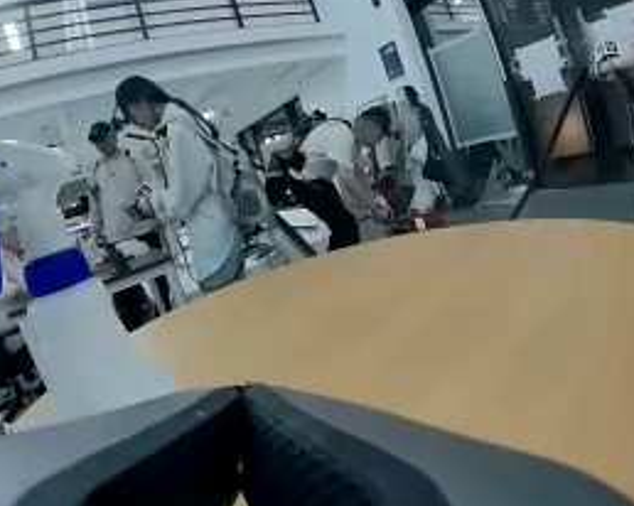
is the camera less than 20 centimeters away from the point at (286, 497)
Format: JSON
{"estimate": true}

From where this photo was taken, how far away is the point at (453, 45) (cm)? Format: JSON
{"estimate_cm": 345.8}

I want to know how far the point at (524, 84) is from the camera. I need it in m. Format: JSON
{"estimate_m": 3.118}

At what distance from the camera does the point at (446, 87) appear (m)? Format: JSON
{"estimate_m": 3.744}

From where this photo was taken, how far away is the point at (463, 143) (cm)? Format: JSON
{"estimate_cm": 387.9}

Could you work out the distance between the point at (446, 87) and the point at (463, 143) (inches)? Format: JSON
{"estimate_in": 25.1}

